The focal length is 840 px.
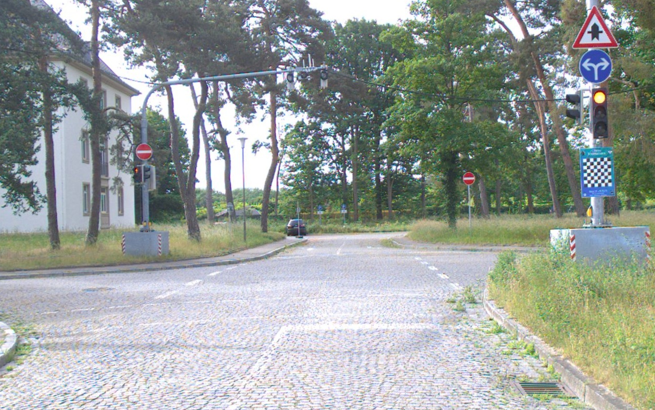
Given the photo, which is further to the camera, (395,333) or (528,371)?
(395,333)

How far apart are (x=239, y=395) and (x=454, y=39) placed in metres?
42.0

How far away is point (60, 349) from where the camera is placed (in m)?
11.4

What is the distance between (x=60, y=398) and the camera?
25.4ft

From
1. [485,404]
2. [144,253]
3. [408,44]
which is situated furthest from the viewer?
[408,44]

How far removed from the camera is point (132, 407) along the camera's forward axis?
23.2 feet

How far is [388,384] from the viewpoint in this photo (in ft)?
25.3

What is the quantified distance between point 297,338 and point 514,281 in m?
4.45

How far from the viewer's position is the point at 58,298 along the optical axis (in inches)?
742

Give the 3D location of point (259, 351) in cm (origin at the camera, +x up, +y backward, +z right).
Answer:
(-161, -979, -78)

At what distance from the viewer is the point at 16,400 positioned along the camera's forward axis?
8.08 meters

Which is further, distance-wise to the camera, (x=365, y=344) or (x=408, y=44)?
(x=408, y=44)

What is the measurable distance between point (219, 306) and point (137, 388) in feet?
24.7

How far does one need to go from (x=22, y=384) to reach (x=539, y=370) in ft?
17.7

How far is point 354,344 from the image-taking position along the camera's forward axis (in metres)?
10.1

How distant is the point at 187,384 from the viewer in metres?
7.96

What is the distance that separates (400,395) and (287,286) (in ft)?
38.5

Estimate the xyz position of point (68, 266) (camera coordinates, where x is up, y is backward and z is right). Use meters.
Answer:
(-2.00, -29.16, -8.75)

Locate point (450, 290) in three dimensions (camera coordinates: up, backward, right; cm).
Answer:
(-164, -1665, 245)

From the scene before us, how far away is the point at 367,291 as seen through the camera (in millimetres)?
17049

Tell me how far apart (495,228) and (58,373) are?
31.8m

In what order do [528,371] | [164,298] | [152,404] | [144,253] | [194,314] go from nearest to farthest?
[152,404], [528,371], [194,314], [164,298], [144,253]

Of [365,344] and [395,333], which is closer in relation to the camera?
[365,344]
